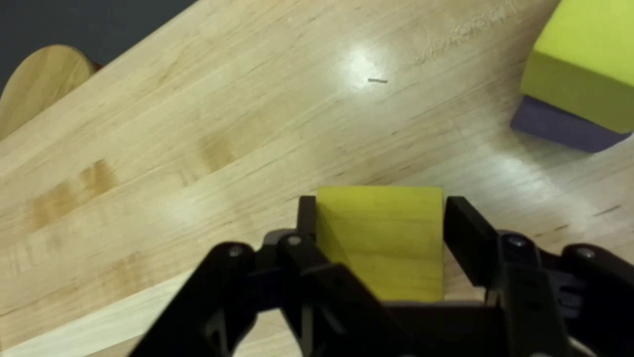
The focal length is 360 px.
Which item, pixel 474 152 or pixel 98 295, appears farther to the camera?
pixel 98 295

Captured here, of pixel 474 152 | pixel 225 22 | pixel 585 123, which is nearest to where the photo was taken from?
pixel 585 123

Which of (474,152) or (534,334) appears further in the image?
(474,152)

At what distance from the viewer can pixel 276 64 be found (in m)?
0.236

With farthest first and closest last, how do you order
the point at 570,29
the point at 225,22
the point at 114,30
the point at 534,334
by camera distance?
1. the point at 114,30
2. the point at 225,22
3. the point at 570,29
4. the point at 534,334

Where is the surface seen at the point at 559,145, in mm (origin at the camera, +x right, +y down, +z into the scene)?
(114, -16, 171)

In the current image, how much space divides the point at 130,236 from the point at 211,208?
0.074 metres

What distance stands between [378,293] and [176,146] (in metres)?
0.183

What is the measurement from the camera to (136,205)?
0.265 meters

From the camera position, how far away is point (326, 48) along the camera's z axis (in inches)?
8.83

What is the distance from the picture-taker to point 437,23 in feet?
0.660

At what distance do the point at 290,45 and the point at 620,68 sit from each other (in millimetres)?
176

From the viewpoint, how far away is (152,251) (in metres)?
0.254

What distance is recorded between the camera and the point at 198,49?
0.263 meters

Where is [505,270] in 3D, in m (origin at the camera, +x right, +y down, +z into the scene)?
(0.051, 0.025, 0.098)

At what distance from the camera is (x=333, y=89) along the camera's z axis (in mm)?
219

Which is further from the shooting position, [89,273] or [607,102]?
[89,273]

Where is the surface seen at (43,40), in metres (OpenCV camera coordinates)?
(-1.559, -0.783, 2.069)

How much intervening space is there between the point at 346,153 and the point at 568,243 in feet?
0.379

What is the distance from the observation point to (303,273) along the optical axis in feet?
0.322

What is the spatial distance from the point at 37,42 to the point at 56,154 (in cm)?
238.2

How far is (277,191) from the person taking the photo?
0.734ft

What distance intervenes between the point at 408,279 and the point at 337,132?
101 mm
